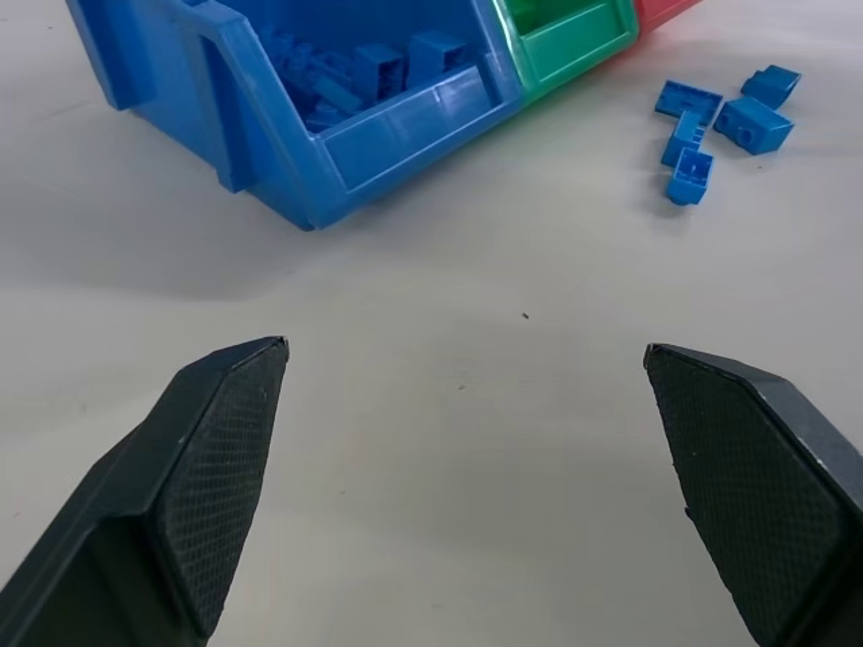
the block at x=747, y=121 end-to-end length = 34 mm
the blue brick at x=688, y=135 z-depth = 249 mm
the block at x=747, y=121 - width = 24 mm
